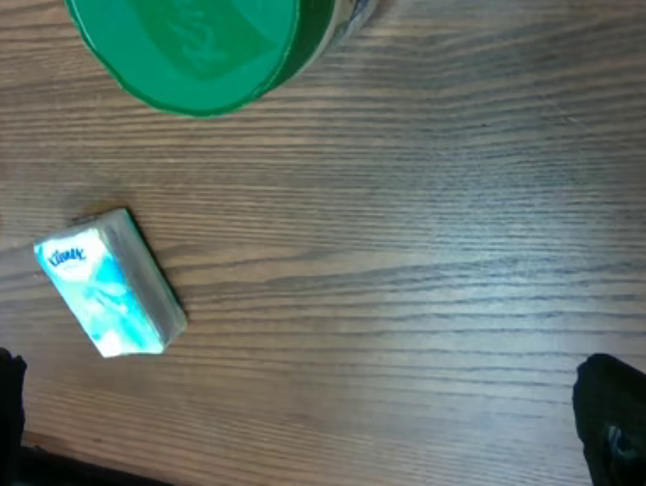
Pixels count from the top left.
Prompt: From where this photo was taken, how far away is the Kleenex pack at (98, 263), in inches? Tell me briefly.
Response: From the viewpoint of this photo, the Kleenex pack at (98, 263) is 10.5in away.

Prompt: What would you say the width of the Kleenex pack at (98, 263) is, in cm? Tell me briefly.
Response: The true width of the Kleenex pack at (98, 263) is 5.2cm.

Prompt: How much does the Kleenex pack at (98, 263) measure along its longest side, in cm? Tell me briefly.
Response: Based on the photo, the length of the Kleenex pack at (98, 263) is estimated at 7.6cm.

